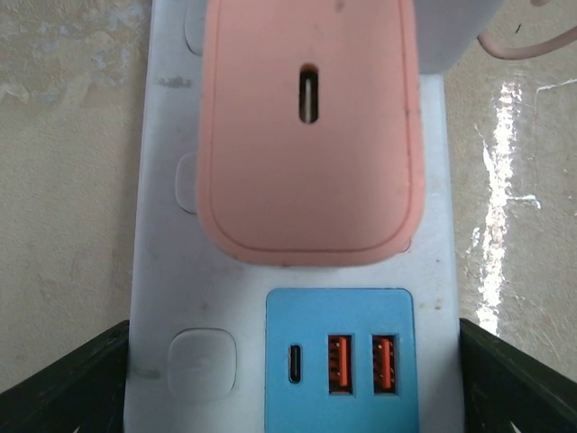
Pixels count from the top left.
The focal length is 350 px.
Point (428, 363) sits 0.081 meters from the camera.
Of the two, point (154, 87) and point (84, 43), the one nearest the camera is point (154, 87).
The scene depth at point (478, 188) is 0.135 meters.
The scene depth at point (42, 102) is 0.154 meters.
Measured in 3D, the distance from point (96, 115) to point (154, 87) is 0.080 meters.
